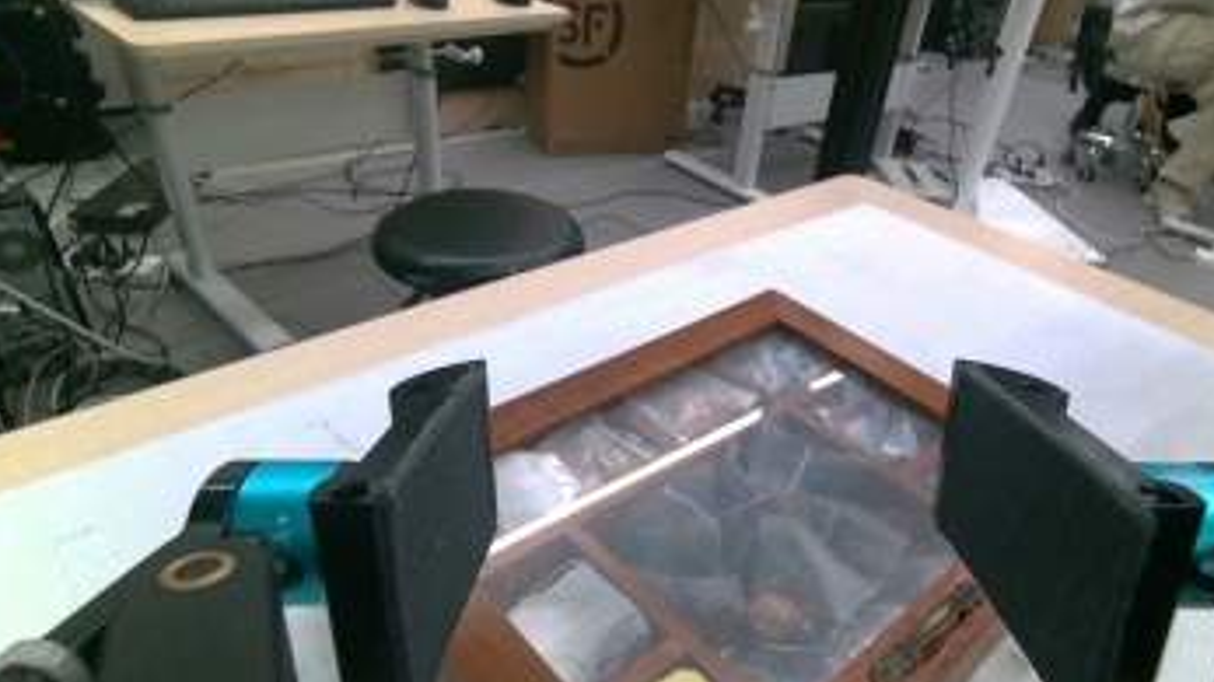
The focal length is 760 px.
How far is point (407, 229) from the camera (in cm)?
110.0
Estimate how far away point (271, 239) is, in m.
1.972
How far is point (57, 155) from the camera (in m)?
2.219
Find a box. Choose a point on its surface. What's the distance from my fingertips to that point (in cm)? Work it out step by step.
Where the fingertips would meet: pixel (715, 455), depth ≈ 11.4 cm
Box: pixel (610, 61), depth ≈ 252.4 cm
Ahead = object depth - fingertip depth = 252.4 - 11.4 = 241.0 cm
Right of the fingertips ≈ -14.6 cm
Down from the fingertips ≈ -115.6 cm
Straight-line distance = √(ahead² + right² + down²) = √(241.0² + (-14.6)² + (-115.6)²) = 267.7 cm
